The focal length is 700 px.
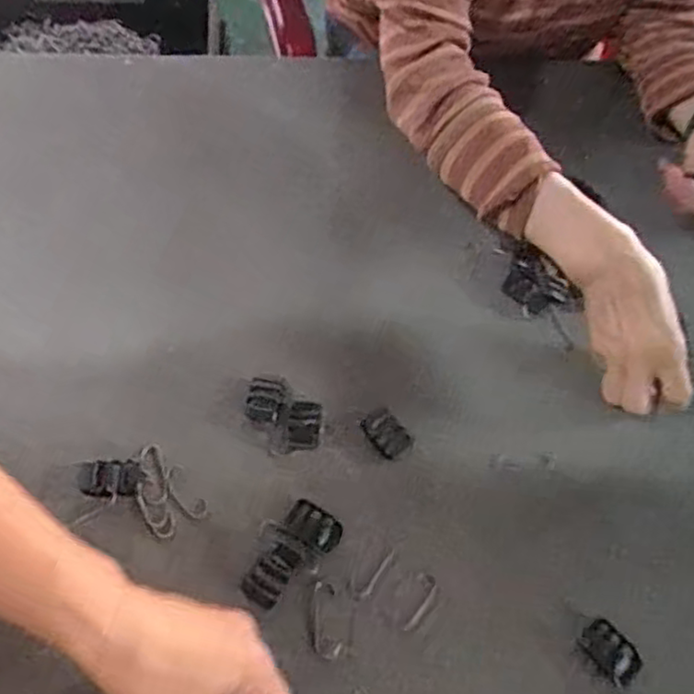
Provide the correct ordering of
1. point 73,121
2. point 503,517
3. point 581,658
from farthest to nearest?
1. point 73,121
2. point 503,517
3. point 581,658

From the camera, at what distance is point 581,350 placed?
548mm

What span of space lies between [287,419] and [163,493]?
100mm

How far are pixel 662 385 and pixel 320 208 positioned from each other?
0.33m

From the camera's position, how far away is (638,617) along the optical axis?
44.9cm

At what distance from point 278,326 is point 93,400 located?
15.6 centimetres

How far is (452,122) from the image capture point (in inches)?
21.98

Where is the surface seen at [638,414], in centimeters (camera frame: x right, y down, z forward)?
(22.2, 5.1, 52.9)

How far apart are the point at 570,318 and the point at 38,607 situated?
44.0 centimetres

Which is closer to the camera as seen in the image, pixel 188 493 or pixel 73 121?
pixel 188 493

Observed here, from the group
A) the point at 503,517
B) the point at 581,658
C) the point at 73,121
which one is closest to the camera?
the point at 581,658

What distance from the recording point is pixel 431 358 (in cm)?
54.8

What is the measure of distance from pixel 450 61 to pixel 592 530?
371mm

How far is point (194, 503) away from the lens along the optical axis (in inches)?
18.45

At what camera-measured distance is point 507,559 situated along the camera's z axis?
463 millimetres

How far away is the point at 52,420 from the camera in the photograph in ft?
1.57

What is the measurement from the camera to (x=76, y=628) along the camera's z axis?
294 mm

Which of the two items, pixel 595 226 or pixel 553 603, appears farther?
pixel 595 226

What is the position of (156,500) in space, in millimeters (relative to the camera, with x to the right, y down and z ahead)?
(-128, 103, 467)

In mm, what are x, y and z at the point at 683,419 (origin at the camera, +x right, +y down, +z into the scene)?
(259, 56, 535)

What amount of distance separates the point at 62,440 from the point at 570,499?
13.95 inches

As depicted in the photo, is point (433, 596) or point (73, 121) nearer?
point (433, 596)

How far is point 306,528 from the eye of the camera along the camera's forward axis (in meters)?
0.46
